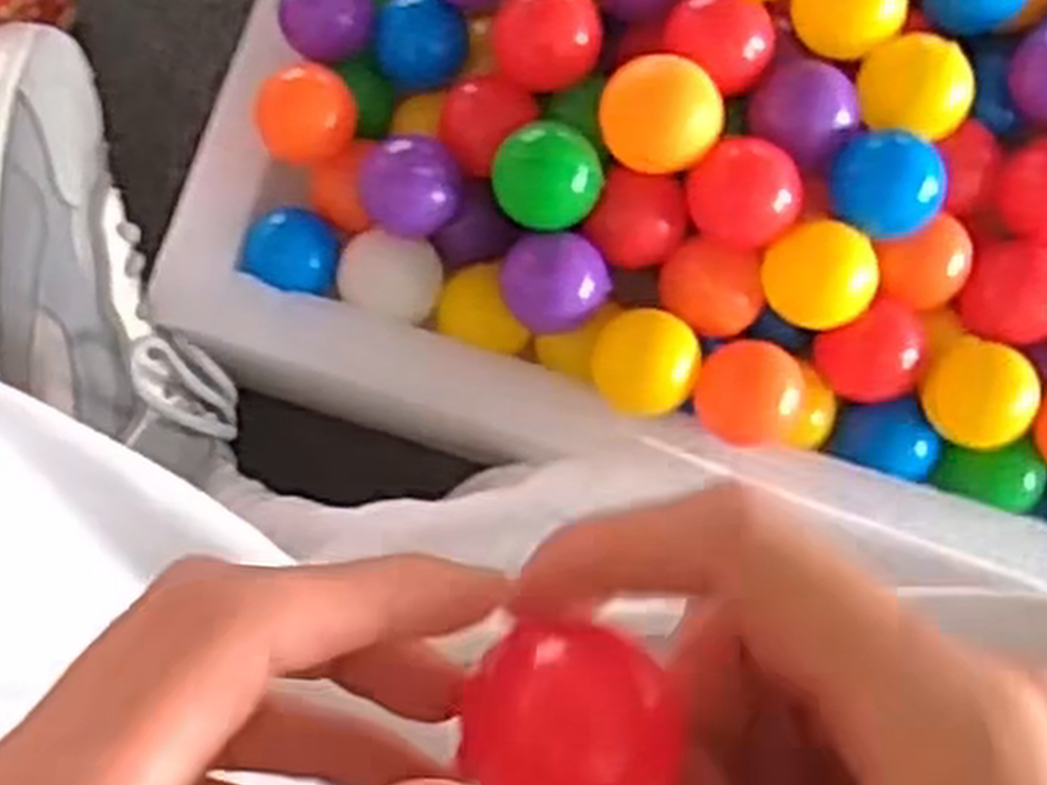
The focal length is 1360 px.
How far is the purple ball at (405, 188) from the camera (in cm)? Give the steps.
Opposite edges: (359, 186), (463, 186)
Real size ≈ 3.7 cm
Apparent size = 463 - 359 = 104 px
Depth = focal length * real size / apparent size = 1360 * 3.7 / 104 = 48.4 cm
